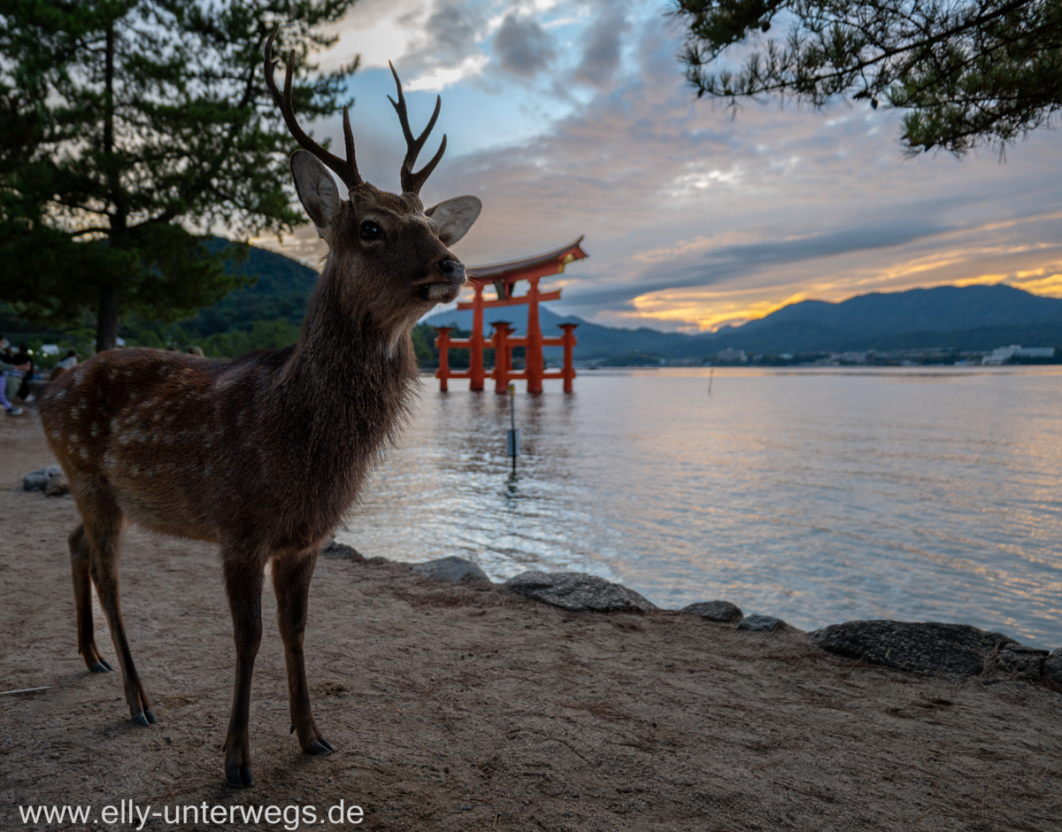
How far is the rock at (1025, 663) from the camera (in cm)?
395.3
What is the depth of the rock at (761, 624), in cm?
467.6
